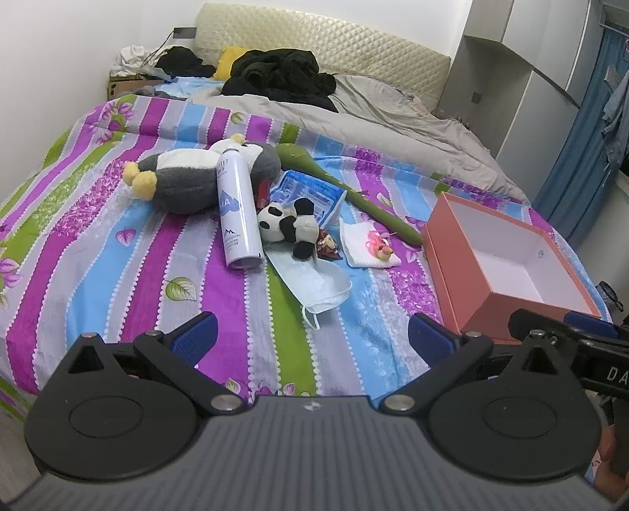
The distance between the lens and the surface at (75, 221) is 16.5 inches.
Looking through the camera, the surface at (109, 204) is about 19.3 inches away.
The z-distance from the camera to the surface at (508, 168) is 74.7 inches.
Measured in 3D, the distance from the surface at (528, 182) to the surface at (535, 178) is 3.5 inches.
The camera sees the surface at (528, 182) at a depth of 78.4 inches.
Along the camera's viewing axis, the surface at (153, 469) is 1.4 inches out.
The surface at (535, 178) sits 77.3 inches from the camera.
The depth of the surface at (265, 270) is 18.4 inches.
